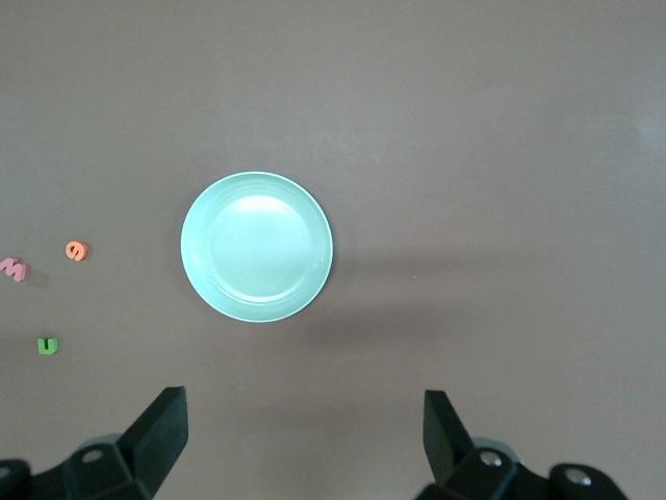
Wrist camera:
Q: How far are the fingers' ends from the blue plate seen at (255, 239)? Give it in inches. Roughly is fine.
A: Distance is 16 inches.
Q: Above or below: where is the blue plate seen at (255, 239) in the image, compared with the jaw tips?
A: The blue plate seen at (255, 239) appears above the jaw tips in the image.
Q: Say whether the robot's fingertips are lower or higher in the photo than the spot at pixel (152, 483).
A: The robot's fingertips are higher in the photo.
